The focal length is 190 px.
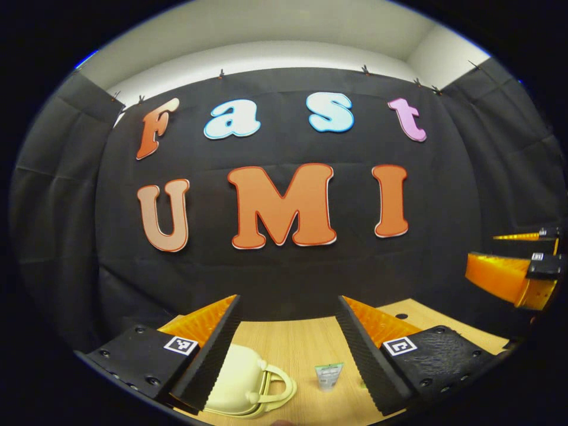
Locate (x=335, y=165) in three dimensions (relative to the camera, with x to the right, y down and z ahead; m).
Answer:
(0.187, -0.200, 0.653)

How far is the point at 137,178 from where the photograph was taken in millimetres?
695

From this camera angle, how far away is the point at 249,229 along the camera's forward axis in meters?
0.670

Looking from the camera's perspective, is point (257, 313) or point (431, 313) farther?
point (257, 313)

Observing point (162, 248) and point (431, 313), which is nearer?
point (431, 313)

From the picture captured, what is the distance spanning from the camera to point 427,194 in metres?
0.646

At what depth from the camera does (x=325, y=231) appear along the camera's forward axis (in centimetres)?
65.8

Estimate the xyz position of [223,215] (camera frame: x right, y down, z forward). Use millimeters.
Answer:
(-228, 11, 680)

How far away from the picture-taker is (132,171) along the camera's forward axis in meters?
0.695

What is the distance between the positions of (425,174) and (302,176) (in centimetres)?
56.7

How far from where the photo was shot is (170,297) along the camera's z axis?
713mm

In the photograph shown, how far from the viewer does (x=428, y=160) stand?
0.644 meters

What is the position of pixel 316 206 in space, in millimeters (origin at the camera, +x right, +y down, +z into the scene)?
(116, -25, 653)

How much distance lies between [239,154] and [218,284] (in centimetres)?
60.0

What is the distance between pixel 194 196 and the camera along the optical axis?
0.682m

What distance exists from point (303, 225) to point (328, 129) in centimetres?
43.8

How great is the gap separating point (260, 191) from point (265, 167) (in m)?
0.103

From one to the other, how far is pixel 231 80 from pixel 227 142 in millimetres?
431

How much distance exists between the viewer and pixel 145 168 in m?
0.693

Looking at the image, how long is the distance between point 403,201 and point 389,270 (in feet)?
1.078
